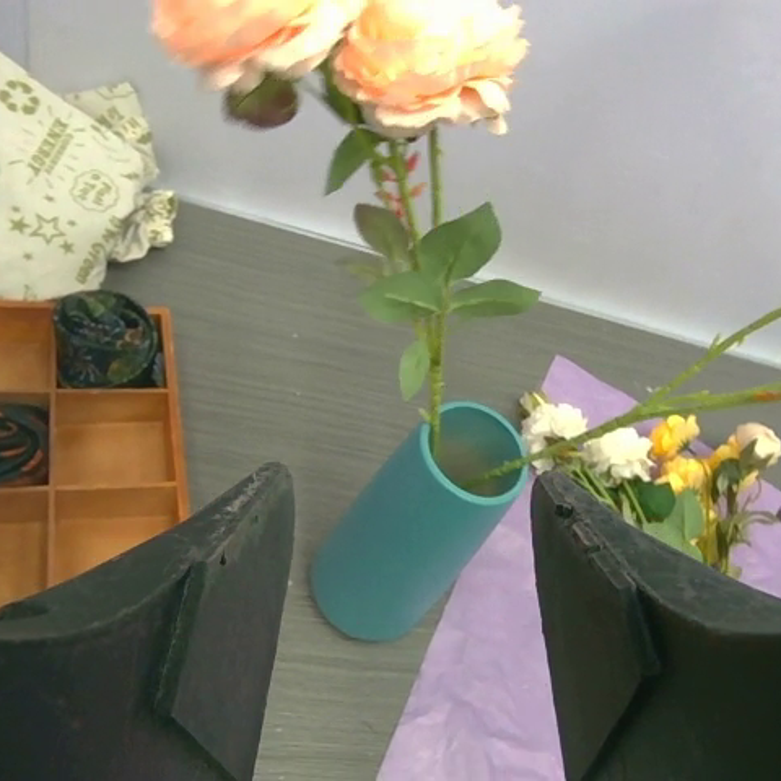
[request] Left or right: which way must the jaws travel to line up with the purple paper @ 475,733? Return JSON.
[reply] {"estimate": "right"}
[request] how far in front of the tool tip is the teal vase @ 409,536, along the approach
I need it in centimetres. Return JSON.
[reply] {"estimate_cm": 12.7}
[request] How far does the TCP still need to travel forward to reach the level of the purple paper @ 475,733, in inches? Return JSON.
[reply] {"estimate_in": 2.4}
